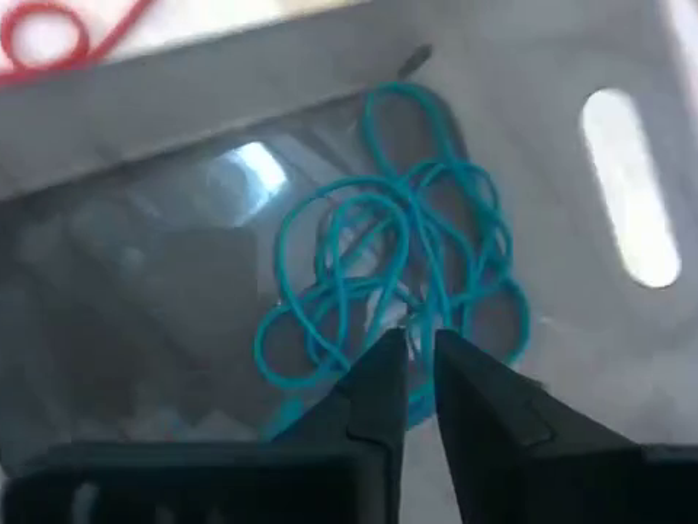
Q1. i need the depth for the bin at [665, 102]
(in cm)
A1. 21.0

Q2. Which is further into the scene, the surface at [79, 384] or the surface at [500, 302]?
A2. surface at [500, 302]

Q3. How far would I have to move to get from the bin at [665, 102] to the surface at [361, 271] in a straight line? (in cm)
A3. 16.7

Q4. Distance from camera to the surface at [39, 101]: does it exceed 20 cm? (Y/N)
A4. N

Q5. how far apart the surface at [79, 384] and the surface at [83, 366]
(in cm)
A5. 0.6

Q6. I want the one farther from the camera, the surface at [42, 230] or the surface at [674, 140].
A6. surface at [674, 140]

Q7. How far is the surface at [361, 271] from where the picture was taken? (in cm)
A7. 16.8

